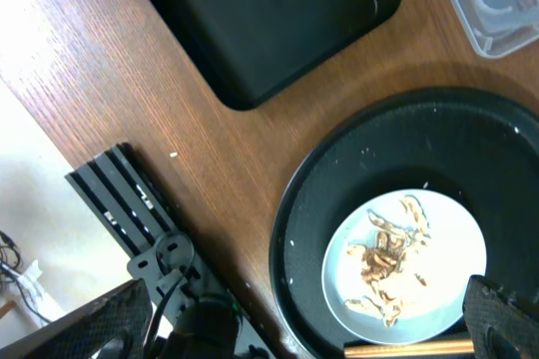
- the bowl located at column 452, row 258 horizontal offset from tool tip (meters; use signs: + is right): +0.167
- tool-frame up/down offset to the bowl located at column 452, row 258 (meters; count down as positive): +0.177
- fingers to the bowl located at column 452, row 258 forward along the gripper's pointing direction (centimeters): 22.9
